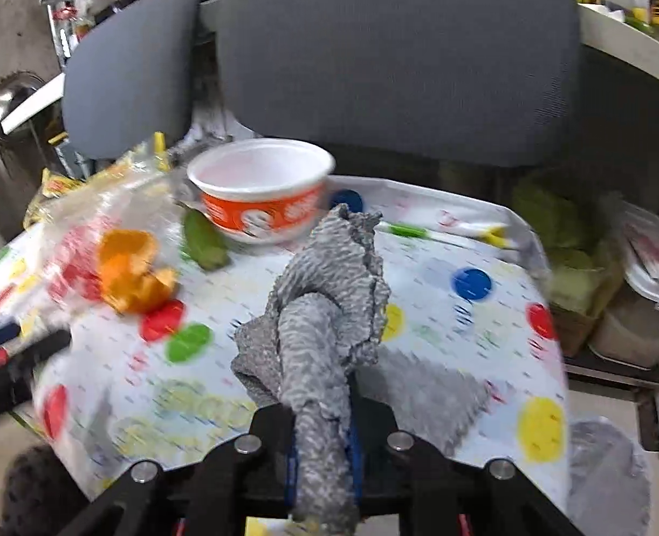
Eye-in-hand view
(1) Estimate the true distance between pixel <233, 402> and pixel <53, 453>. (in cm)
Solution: 16.7 centimetres.
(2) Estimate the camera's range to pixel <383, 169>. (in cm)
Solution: 38.1 centimetres.
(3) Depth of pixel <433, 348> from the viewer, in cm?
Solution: 21.6 centimetres.
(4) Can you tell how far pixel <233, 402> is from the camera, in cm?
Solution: 19.2 centimetres.
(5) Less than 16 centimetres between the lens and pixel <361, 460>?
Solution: Yes.
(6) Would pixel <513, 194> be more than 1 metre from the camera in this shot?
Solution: No.
